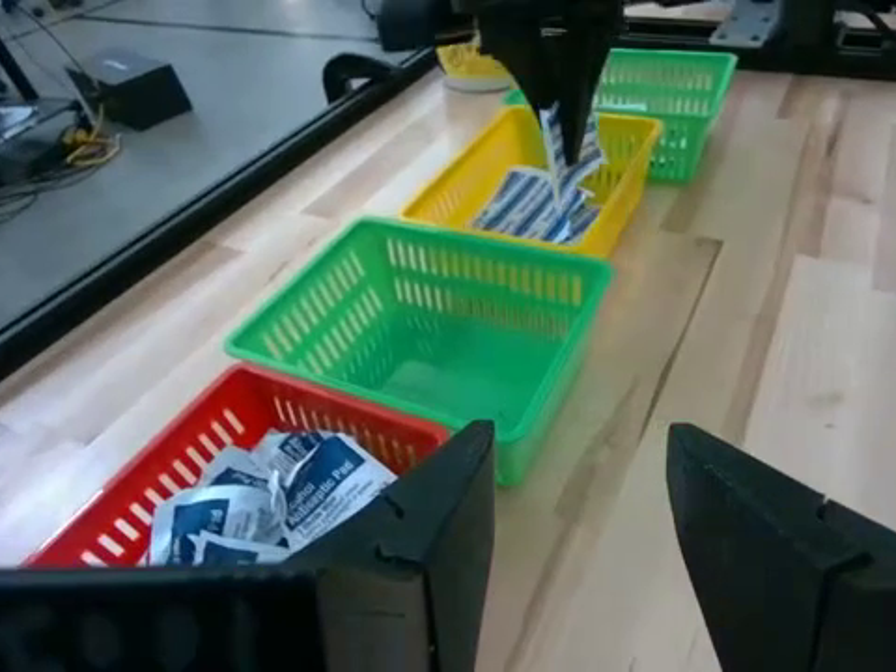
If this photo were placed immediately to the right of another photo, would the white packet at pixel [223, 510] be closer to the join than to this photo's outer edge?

yes

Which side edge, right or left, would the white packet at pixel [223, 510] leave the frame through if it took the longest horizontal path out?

right

